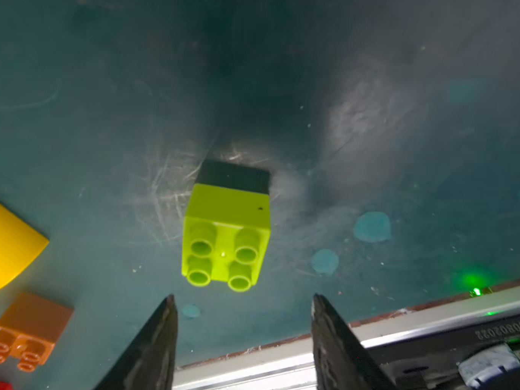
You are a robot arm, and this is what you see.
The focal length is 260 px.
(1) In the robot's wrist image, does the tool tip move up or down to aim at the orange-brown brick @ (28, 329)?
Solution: Should be down.
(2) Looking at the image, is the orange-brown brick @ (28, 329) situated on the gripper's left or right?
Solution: Left, as far as I can tell.
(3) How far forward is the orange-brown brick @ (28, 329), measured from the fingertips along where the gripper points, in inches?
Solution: 1.1 inches more.
